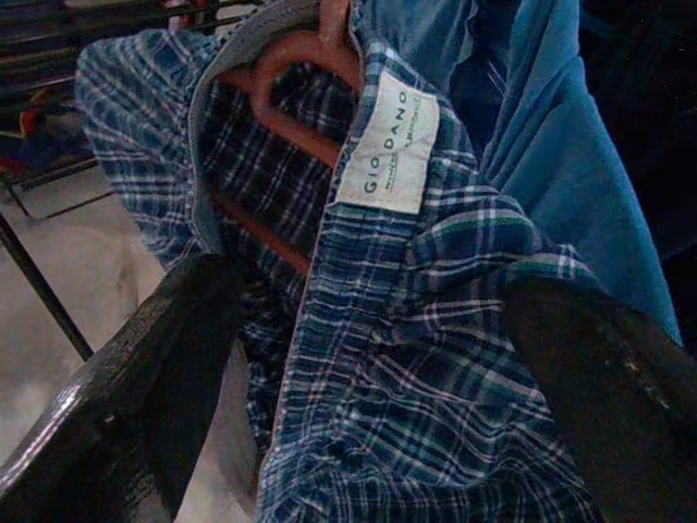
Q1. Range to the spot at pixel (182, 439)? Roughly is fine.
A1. It's about 3in away.

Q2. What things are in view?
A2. Plaid garment, hanger, label, plain blue fabric, dark rack, gripper fingers

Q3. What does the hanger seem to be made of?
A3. Plastic

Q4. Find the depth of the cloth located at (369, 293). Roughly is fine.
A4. About 5in.

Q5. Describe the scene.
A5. A blue plaid garment with a pale label hangs on a reddish-brown hanger, with dark gripper fingers on either side of it. Plain blue fabric hangs behind it on the right. A dark rack and a pale floor are visible on the left.

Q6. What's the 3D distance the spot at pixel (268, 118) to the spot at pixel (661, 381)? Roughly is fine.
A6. About 5in apart.

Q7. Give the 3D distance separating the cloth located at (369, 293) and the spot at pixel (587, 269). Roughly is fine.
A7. About 2in.

